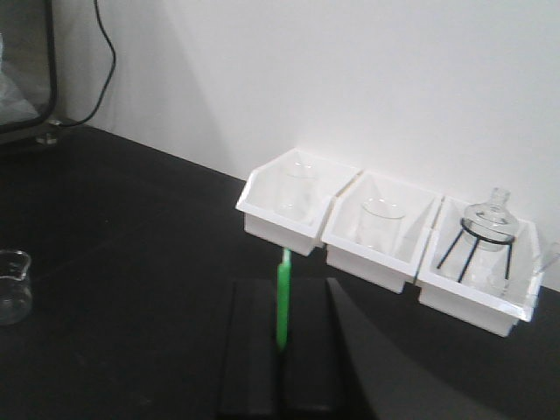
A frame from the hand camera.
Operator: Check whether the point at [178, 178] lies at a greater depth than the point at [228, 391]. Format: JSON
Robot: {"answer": true}
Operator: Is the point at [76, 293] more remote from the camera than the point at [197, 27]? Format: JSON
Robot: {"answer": false}
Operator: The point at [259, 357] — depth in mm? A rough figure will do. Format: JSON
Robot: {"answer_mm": 89}
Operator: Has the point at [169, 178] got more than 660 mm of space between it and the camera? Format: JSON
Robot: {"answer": true}
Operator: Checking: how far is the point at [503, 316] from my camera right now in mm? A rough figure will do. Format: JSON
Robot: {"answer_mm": 623}
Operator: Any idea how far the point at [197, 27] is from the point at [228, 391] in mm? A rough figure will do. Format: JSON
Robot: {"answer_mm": 963}
